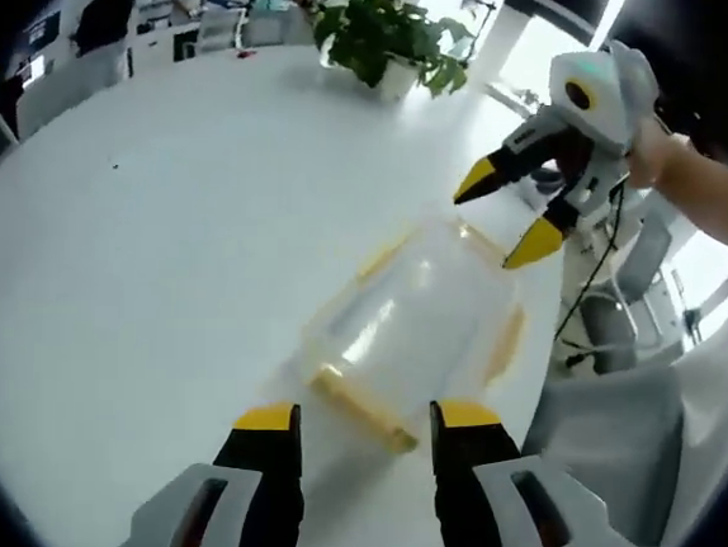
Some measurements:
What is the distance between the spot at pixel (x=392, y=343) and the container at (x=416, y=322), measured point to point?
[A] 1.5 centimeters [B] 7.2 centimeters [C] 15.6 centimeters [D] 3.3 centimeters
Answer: D
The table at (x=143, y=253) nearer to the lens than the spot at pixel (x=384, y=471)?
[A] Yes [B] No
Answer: B
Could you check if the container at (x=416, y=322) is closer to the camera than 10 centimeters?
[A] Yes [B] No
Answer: B
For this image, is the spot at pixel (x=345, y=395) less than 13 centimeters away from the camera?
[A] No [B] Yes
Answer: A
